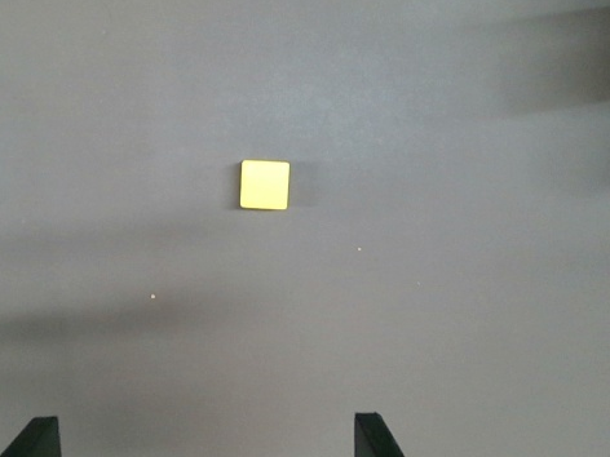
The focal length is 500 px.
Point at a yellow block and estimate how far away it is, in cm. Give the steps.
Pixel: (264, 185)
Edge pixels: (240, 184), (289, 186)
Apparent size = √((289 - 240)² + (186 - 184)²) = 49 px
Actual size ≈ 5.1 cm
Depth = focal length · actual size / apparent size = 500 · 5.1 / 49 = 52.0 cm
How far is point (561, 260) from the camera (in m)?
0.579
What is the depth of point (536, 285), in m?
0.584
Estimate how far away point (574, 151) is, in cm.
55.9
